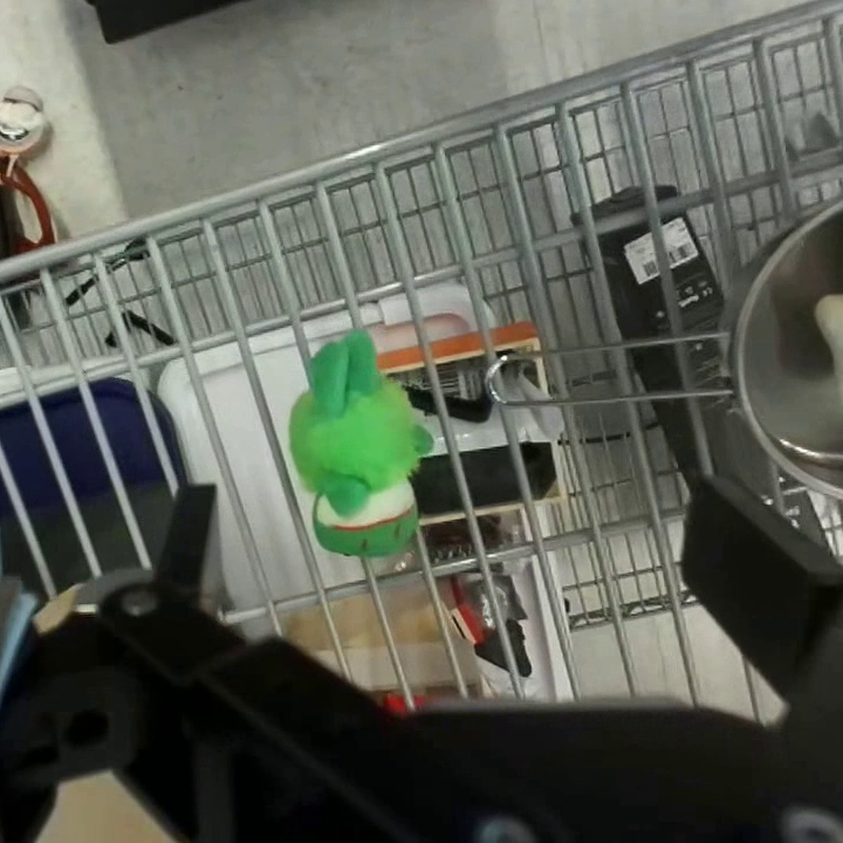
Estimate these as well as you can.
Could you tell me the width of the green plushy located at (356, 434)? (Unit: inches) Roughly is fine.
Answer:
2
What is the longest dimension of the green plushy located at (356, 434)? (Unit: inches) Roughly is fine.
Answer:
3
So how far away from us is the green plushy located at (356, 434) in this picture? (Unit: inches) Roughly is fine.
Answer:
12
